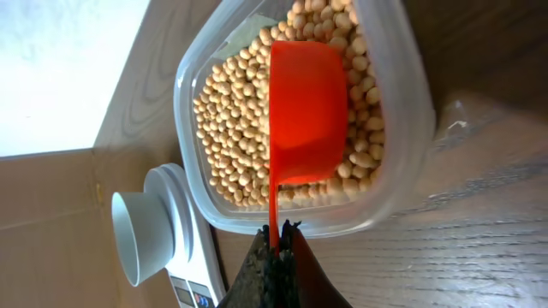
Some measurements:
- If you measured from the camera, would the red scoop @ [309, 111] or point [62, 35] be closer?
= red scoop @ [309, 111]
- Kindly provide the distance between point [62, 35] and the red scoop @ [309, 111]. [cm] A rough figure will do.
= 50
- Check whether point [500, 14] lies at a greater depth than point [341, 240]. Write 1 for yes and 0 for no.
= 0
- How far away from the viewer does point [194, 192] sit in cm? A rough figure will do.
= 19
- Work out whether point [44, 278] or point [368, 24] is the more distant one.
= point [44, 278]
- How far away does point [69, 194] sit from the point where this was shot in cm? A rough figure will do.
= 96
